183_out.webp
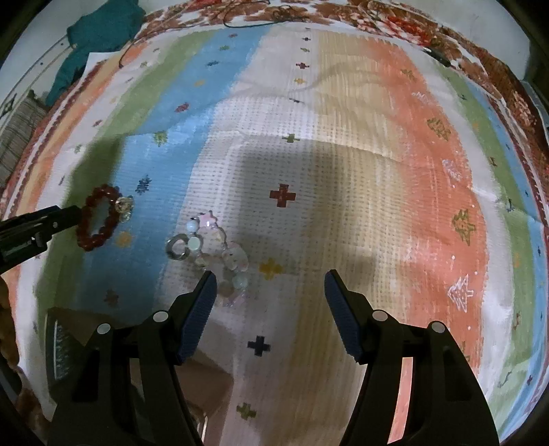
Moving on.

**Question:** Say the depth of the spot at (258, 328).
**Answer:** 5.3 inches

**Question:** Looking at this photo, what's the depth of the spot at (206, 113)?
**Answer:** 8.1 inches

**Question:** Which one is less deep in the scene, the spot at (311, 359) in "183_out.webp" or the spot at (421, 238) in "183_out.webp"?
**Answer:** the spot at (311, 359) in "183_out.webp"

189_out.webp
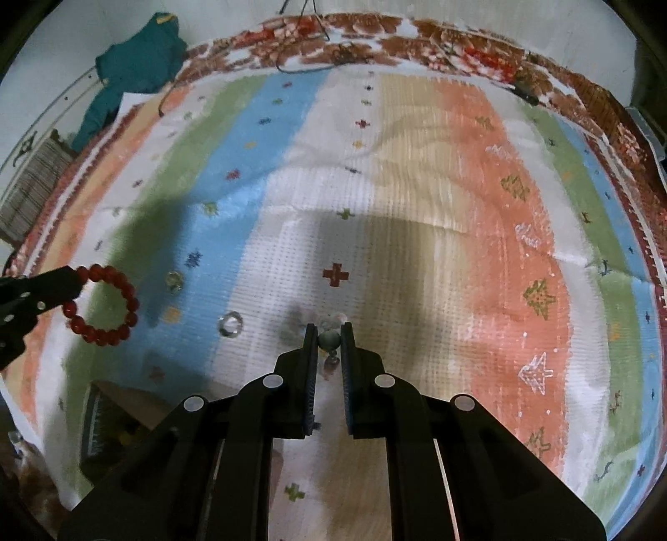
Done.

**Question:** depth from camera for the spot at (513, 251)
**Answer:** 7.9 inches

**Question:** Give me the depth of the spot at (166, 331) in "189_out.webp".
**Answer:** 7.7 inches

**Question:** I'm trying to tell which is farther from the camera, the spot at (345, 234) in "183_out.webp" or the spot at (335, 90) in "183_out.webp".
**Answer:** the spot at (335, 90) in "183_out.webp"

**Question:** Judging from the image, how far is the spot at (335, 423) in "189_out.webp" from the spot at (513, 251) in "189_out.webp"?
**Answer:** 8.4 inches

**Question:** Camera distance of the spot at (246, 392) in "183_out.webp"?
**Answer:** 4.6 inches

